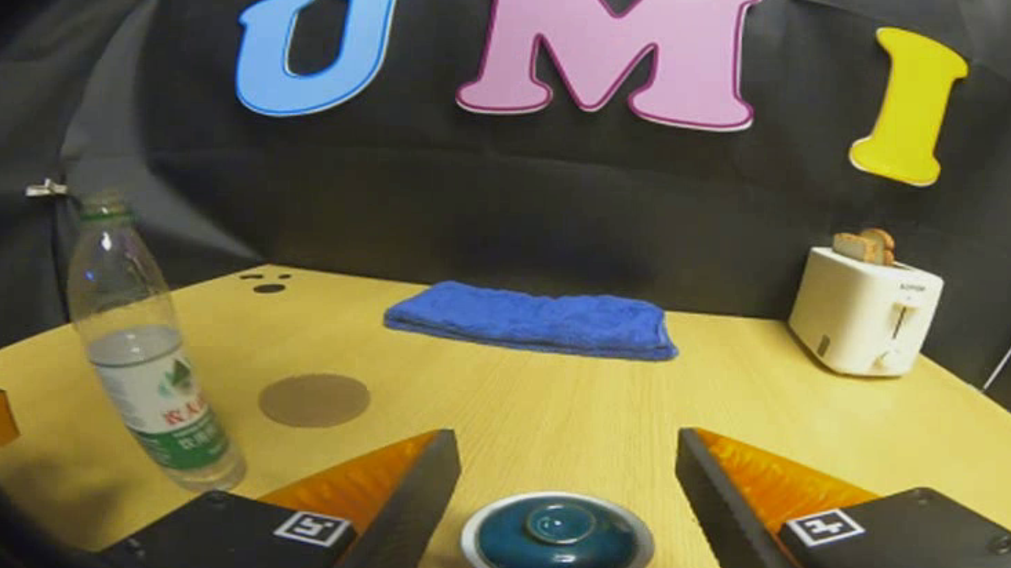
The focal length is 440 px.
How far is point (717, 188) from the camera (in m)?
0.573
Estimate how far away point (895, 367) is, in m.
0.427
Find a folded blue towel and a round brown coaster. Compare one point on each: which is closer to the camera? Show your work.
Folded blue towel: pixel (530, 320), depth ≈ 54.6 cm
Round brown coaster: pixel (313, 400), depth ≈ 33.7 cm
Compare the depths: 33.7 < 54.6
Closer to the camera: round brown coaster
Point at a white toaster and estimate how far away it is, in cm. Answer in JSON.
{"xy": [865, 310], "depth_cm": 43.1}
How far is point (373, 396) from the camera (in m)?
0.361
